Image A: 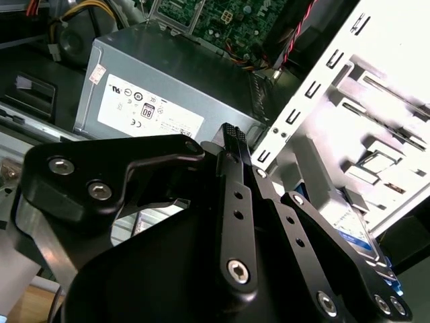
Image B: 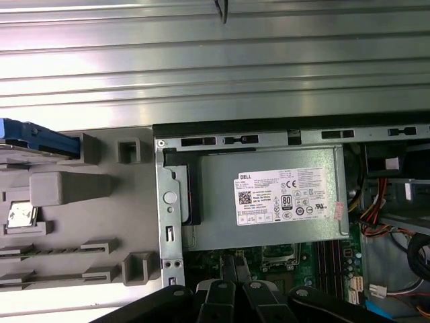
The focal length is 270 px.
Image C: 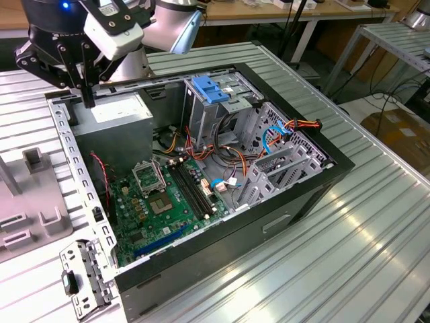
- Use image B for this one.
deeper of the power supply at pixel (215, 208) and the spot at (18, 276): The spot at (18, 276).
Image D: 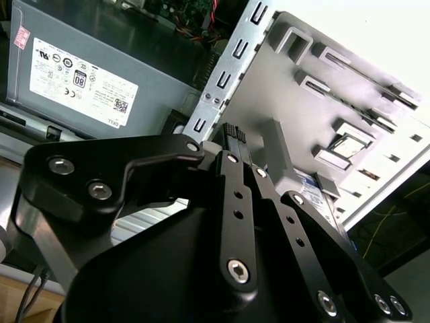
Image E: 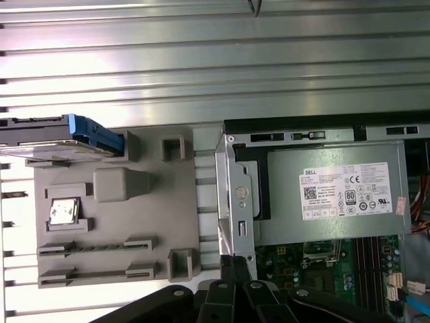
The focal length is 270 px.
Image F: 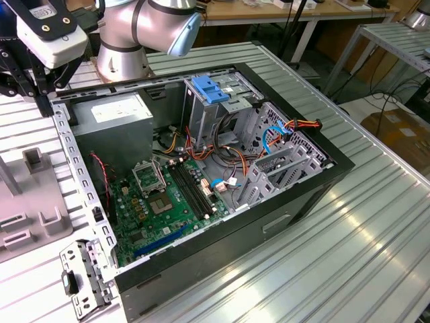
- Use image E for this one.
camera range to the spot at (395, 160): 22.3 centimetres.
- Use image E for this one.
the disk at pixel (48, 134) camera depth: 21.5 centimetres.
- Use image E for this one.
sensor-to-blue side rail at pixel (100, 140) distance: 25.9 centimetres.
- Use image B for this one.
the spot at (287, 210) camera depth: 21.8 centimetres.
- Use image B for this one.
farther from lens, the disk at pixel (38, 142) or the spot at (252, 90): The spot at (252, 90).
